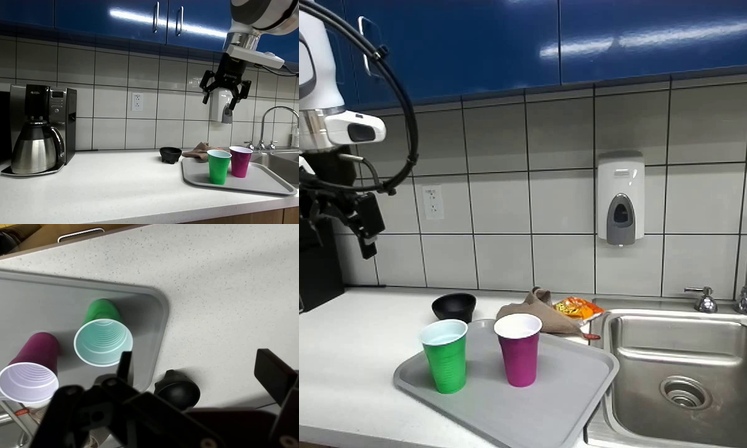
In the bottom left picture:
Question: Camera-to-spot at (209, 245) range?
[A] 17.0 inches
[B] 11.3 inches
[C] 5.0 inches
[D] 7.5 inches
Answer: A

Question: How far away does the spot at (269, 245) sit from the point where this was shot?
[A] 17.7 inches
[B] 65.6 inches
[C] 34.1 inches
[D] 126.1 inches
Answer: A

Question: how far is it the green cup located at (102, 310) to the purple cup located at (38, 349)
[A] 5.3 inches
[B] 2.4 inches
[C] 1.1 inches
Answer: A

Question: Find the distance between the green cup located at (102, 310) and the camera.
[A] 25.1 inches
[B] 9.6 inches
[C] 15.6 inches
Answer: C

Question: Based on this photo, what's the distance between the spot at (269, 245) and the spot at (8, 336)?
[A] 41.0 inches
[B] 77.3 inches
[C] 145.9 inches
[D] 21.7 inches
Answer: D

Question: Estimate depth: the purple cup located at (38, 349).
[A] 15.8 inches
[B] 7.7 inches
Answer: A

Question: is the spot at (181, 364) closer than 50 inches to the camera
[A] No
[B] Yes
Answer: B

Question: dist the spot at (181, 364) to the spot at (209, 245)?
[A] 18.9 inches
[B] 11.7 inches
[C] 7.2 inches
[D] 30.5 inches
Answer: B

